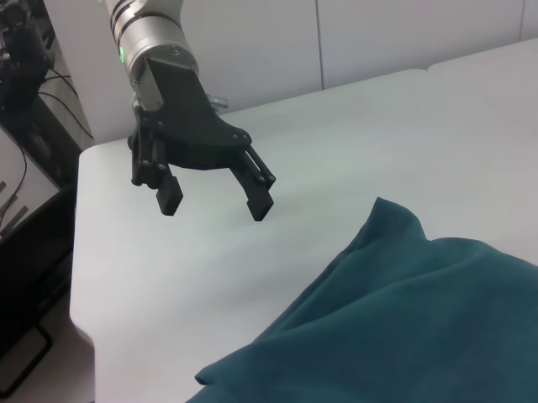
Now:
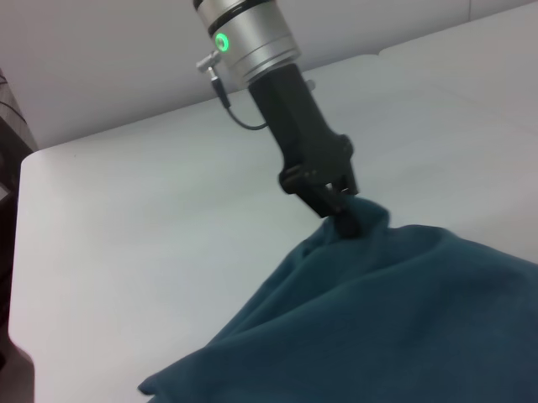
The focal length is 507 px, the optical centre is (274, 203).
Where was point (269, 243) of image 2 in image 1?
[317, 247]
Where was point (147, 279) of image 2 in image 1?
[200, 273]
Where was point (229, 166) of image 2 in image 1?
[278, 171]
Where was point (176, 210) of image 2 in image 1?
[227, 210]
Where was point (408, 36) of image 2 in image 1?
[458, 53]
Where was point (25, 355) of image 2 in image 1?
[85, 337]
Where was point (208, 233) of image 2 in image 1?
[257, 234]
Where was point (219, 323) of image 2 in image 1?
[269, 320]
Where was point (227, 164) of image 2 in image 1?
[276, 169]
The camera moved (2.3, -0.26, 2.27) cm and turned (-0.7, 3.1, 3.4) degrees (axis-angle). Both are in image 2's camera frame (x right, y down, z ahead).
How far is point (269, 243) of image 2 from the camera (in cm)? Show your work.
In image 1: (317, 247)
Lens distortion: small
Corrected for the turn = (317, 247) rotated by (0.7, -3.1, -3.4) degrees = (292, 239)
Disparity in x = 292 - 269 = 23 px
Pixels from centre = 292 - 274 = 18 px
Depth = (focal length · move right - pixels from centre · move ahead) / disparity = (507 · 2.3 - 18 · 2.27) / 23 = (1166.1 - 40.86) / 23 = 1125.24 / 23 = 48.9 cm
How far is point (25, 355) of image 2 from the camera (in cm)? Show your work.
In image 1: (85, 337)
Lens distortion: small
Corrected for the turn = (85, 337) rotated by (0.7, -3.1, -3.4) degrees = (62, 345)
Disparity in x = 62 - 25 = 37 px
Pixels from centre = 62 - 274 = -212 px
Depth = (focal length · move right - pixels from centre · move ahead) / disparity = (507 · 2.3 - (-212) · 2.27) / 37 = (1166.1 - (-481.24)) / 37 = 1647.34 / 37 = 44.5 cm
